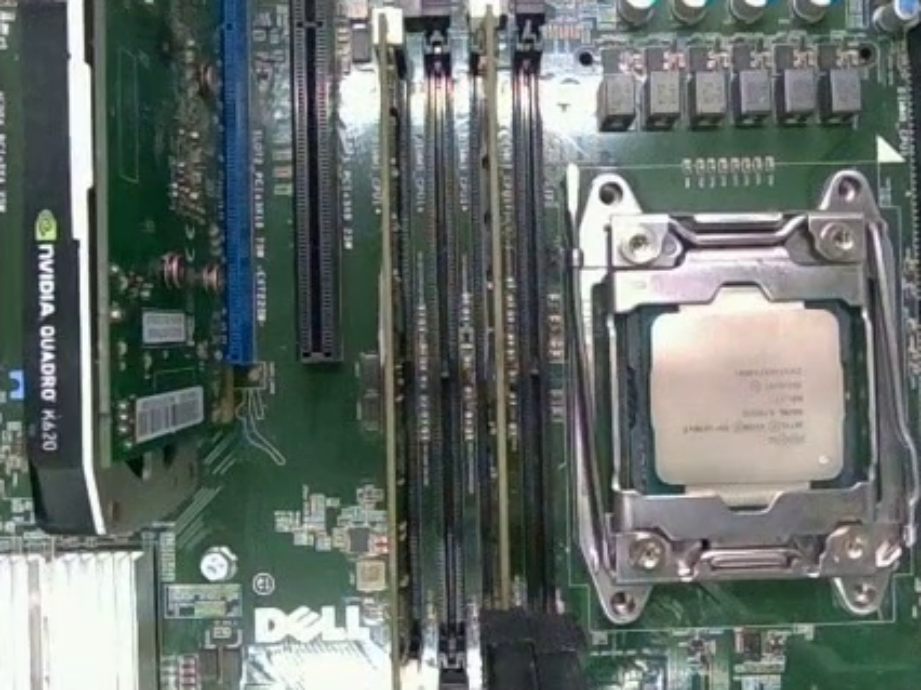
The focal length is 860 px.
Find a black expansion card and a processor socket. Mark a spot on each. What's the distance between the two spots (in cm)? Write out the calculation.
Black expansion card: pixel (63, 223), depth ~ 12.9 cm
Processor socket: pixel (749, 399), depth ~ 19.2 cm
Offset across the image ~ 12.8 cm
Depth offset = 19.2 - 12.9 = 6.3 cm
Distance = sqrt(offset across the image**2 + depth offset**2) = sqrt(12.8**2 + 6.3**2) = 14.3 cm
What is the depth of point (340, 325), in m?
0.197
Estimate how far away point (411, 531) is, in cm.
19.5
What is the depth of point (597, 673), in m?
0.197
